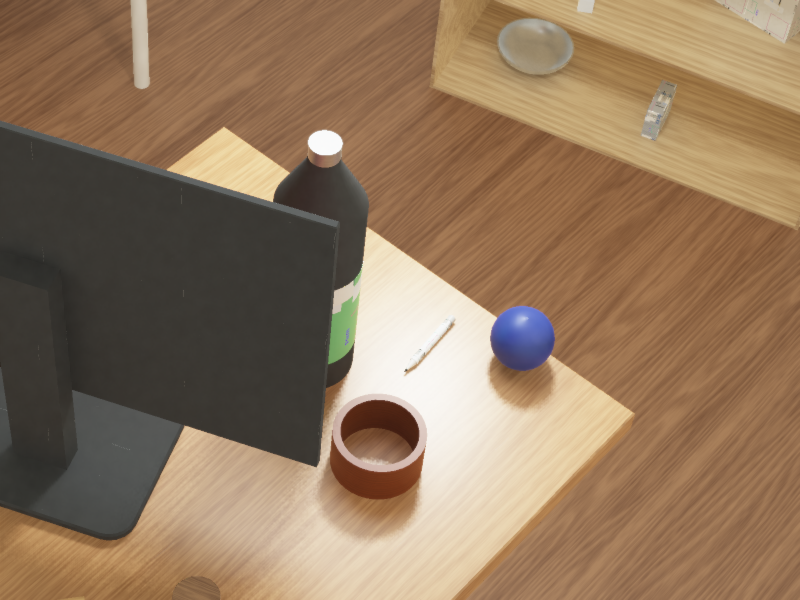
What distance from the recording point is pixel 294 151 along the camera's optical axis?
10.758 feet

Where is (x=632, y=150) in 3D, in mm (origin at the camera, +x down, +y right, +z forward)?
(-274, 427, 3341)

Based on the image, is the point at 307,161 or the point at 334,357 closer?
the point at 307,161

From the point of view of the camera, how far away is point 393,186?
3245mm

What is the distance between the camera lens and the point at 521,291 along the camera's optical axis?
311.7cm

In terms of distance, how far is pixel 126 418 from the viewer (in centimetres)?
177.0

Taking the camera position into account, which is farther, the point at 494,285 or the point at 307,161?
the point at 494,285

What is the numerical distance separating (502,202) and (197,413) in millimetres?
1672

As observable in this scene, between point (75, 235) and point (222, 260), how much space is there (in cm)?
13.1

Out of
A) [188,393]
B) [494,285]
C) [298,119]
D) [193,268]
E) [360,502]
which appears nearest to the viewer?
[193,268]

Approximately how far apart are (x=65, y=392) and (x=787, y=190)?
1962mm

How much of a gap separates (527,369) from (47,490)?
0.488 meters

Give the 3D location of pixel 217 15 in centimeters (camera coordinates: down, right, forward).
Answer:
(-54.5, -34.9, 348.6)

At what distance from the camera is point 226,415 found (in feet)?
5.320

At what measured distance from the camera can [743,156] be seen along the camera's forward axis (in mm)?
3355

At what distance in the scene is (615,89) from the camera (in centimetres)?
343.9

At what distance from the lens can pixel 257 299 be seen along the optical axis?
4.860ft
